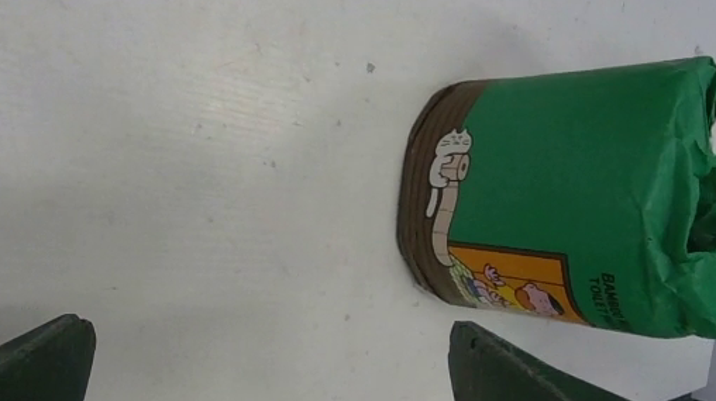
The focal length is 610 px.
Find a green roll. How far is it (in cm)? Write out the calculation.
Pixel: (584, 177)
Edge pixels: (571, 321), (590, 71)
Size in pixels = √((590 - 571)² + (321 - 71)²) = 251 px
Physical size ≈ 10.3 cm
Distance from the camera = focal length × physical size / size in pixels = 610 × 10.3 / 251 = 25.0 cm
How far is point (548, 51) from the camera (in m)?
0.36
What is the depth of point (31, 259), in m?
0.19
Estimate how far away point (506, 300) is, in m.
0.27
